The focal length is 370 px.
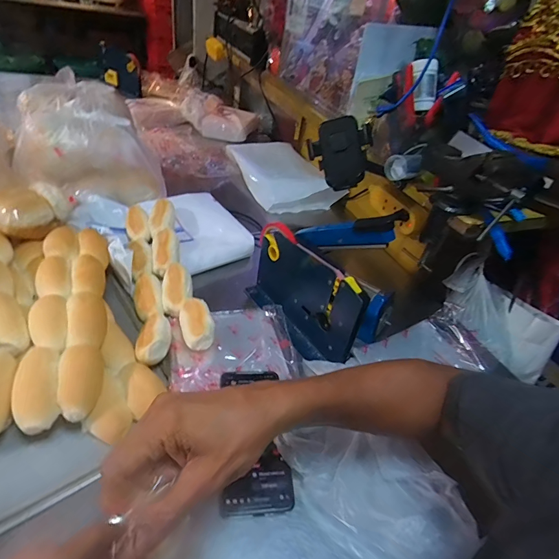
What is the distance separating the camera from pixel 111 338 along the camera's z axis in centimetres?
49.2

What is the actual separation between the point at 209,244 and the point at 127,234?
0.14 metres

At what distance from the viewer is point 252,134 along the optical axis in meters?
1.29

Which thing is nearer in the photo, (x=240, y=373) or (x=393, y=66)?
(x=240, y=373)

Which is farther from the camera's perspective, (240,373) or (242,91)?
(242,91)

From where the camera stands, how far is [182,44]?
1.77 metres

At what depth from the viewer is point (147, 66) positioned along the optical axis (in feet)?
7.77

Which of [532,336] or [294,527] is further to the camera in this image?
[532,336]

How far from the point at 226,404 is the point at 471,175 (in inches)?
17.75

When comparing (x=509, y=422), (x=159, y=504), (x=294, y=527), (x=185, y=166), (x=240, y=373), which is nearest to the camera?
(x=159, y=504)

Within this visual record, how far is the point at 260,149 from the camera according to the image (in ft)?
3.37

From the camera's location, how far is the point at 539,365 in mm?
652

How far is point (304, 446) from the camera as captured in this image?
1.341ft

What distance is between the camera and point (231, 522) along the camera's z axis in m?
0.37

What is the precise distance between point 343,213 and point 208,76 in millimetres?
1059

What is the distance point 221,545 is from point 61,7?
2.77 metres

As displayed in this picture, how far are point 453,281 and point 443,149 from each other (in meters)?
0.26

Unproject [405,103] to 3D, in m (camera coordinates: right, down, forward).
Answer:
(0.200, -0.279, 0.582)

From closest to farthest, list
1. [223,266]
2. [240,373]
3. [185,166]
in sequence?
1. [240,373]
2. [223,266]
3. [185,166]

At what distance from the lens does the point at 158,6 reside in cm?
210.5

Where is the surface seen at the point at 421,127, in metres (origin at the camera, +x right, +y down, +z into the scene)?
(0.231, -0.246, 0.596)

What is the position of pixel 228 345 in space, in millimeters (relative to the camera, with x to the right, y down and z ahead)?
(-74, 95, 532)

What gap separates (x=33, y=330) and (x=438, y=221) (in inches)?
25.57
